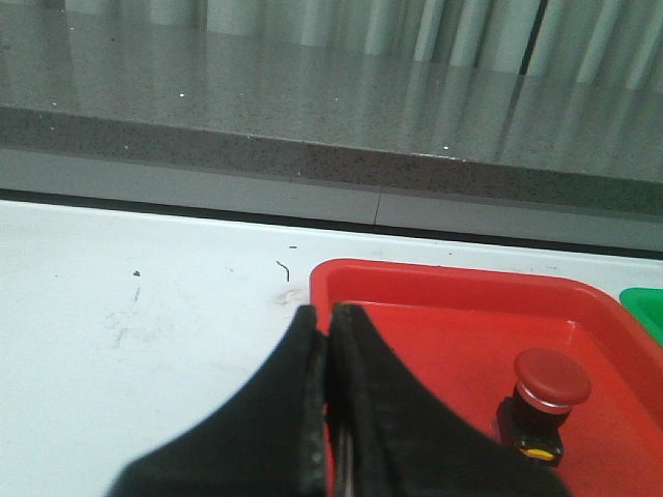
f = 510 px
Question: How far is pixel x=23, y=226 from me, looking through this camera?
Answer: approximately 47.9 cm

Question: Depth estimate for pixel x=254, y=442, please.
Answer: approximately 6.5 cm

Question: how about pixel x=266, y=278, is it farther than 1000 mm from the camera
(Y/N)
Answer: N

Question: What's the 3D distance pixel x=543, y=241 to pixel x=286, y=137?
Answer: approximately 31.7 cm

